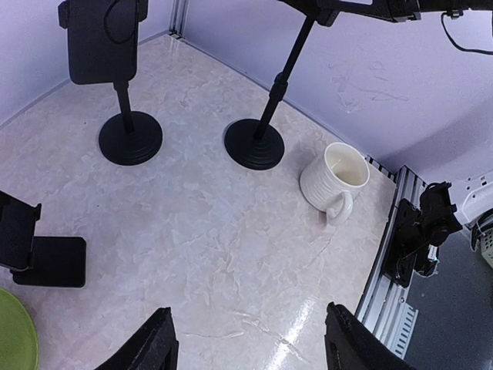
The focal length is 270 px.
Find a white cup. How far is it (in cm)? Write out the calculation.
Position in the image: (333, 180)
Endpoints: (314, 159), (353, 198)
Size in the image = √((353 - 314)² + (198 - 159)²) = 55 px
Actual size ≈ 9.0 cm
Distance from the camera = focal length · actual size / size in the image = 270 · 9.0 / 55 = 44.2 cm
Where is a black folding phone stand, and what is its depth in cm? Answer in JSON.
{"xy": [41, 261], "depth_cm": 28.8}
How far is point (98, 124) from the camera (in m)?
0.436
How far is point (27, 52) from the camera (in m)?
0.357
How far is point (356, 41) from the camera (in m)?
0.492
